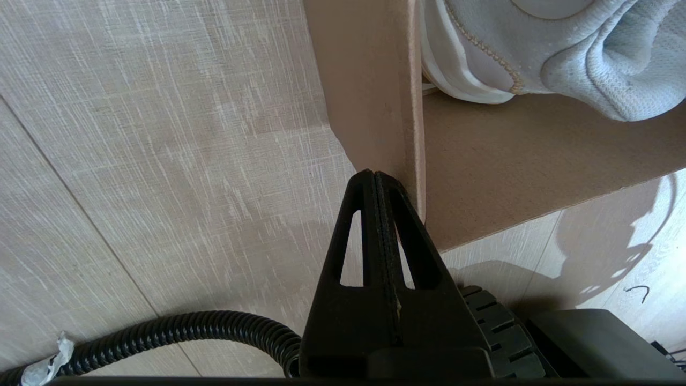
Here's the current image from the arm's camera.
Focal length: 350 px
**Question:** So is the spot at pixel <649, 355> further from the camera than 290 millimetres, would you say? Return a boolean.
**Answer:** true

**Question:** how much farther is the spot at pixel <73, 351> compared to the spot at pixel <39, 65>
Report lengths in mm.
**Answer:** Something like 102 millimetres.

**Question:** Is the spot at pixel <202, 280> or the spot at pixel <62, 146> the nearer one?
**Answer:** The spot at pixel <62, 146> is nearer.

